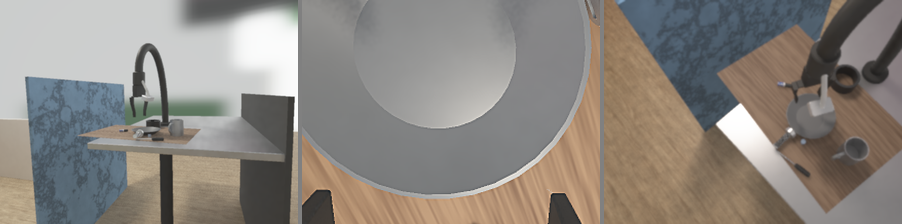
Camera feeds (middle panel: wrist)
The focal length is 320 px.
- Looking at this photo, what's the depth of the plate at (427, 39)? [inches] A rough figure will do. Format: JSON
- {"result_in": 7}
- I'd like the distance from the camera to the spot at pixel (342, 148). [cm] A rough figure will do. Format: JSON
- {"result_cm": 19}
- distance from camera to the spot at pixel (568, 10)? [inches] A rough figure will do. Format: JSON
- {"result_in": 6}
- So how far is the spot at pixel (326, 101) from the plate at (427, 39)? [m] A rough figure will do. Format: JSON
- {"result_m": 0.07}
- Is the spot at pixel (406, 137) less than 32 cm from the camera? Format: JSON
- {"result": true}
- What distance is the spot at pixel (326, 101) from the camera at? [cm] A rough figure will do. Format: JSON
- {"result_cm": 18}
